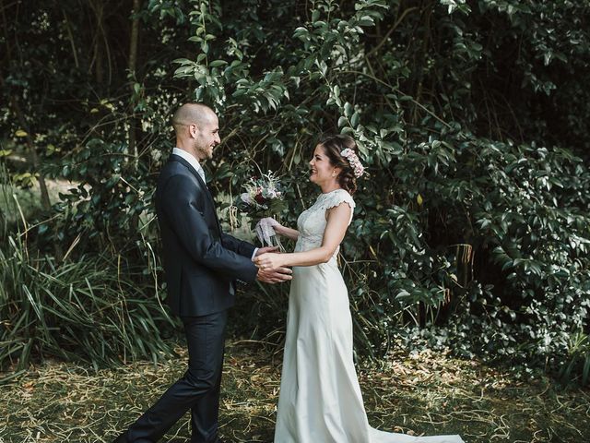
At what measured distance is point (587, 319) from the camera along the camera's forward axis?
17.8ft

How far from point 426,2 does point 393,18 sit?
0.37 metres

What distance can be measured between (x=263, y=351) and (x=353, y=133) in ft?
6.61

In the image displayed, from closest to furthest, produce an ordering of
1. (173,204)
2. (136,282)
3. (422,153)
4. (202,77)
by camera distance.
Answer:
(173,204), (202,77), (422,153), (136,282)

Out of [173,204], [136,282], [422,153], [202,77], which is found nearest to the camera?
[173,204]

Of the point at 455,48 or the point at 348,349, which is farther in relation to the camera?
the point at 455,48

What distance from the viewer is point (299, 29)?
396cm

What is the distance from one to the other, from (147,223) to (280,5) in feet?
6.07

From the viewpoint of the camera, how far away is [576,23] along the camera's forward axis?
4.93 meters

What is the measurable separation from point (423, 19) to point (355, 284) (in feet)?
7.06

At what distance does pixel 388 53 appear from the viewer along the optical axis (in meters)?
4.89

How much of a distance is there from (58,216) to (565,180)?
390cm

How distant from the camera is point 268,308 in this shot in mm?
5395

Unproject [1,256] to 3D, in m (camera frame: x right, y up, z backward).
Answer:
(-2.19, -0.26, -5.04)

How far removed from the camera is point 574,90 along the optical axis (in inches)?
212

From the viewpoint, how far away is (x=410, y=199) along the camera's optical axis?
490 centimetres

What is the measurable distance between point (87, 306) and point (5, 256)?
741 millimetres

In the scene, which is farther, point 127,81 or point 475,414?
point 127,81

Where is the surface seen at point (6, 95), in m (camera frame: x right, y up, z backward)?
(-2.66, 1.16, -6.21)

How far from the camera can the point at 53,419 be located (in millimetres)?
4129

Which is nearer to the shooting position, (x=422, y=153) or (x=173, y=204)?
(x=173, y=204)

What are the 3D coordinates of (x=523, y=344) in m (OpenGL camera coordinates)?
(1.67, -0.90, -4.93)

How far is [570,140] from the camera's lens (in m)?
5.65
